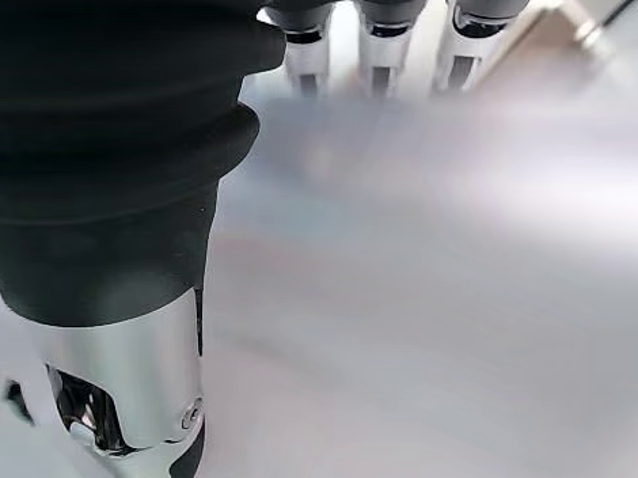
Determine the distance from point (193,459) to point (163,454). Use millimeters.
21 mm.
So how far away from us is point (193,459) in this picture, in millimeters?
147 mm.
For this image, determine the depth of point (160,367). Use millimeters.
111 mm.
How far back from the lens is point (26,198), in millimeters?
69 mm.
